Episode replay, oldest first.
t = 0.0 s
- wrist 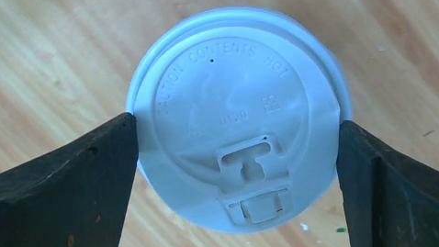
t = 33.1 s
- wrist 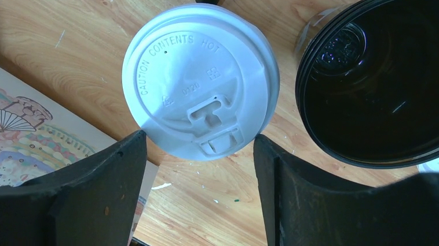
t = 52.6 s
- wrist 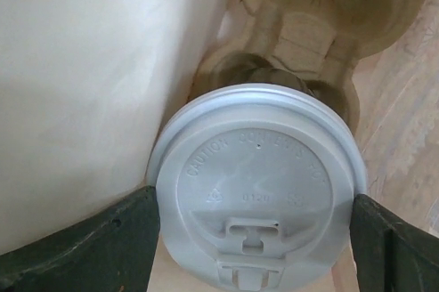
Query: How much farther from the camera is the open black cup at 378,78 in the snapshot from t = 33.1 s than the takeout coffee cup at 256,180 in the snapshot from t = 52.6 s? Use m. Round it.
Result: 0.04 m
